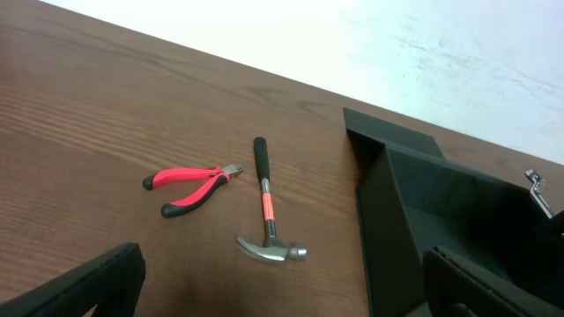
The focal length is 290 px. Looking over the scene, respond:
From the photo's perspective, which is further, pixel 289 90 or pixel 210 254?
pixel 289 90

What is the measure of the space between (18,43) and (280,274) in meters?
0.495

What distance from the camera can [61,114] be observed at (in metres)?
0.331

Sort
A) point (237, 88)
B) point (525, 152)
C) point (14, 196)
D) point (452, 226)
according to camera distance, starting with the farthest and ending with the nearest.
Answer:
point (525, 152)
point (237, 88)
point (452, 226)
point (14, 196)

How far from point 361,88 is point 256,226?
1.387ft

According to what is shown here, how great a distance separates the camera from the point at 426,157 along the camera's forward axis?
0.340 metres

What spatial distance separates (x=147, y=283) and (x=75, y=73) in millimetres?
336

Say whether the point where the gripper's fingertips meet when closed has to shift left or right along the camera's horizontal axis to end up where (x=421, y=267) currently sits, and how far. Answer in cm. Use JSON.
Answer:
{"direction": "right", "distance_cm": 10.2}

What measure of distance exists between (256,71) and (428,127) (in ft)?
1.272

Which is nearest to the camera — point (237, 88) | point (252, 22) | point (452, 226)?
point (452, 226)

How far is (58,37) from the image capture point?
45.6 centimetres

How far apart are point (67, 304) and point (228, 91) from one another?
0.449 metres

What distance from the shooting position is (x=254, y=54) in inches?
22.48

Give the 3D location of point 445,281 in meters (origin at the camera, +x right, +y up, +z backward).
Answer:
(0.047, -0.036, -0.083)

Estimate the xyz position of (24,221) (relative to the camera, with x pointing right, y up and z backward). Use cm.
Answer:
(-21.1, -5.1, -23.0)

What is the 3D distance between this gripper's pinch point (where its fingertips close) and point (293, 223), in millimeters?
220

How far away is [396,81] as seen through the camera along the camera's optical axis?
1.922 feet

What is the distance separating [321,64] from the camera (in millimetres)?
576

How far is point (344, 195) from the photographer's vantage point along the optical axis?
370 millimetres

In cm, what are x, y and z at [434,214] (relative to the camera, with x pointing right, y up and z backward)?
(20.3, -7.5, -38.5)

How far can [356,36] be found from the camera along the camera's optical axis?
1.763 feet

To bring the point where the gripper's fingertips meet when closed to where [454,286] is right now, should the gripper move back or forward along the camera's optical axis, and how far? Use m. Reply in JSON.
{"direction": "back", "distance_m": 0.017}

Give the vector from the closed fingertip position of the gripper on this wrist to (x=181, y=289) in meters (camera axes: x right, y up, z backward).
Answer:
(-0.081, -0.070, -0.131)

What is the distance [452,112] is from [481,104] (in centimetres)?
5.7

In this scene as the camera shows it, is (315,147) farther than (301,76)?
No

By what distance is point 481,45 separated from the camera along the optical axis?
53.1 cm

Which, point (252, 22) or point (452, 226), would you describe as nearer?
point (452, 226)
